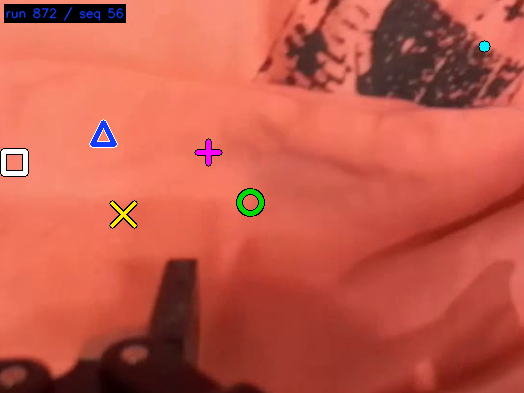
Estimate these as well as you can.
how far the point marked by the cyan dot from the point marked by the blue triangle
11.1cm.
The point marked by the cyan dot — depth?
19.7cm.
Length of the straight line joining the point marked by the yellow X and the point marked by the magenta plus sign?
3.2cm.
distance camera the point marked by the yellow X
20.8cm.
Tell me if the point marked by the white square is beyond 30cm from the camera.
No.
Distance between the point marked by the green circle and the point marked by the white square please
7.0cm.
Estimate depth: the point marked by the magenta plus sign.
20.4cm.
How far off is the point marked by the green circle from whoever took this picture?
20.9cm.
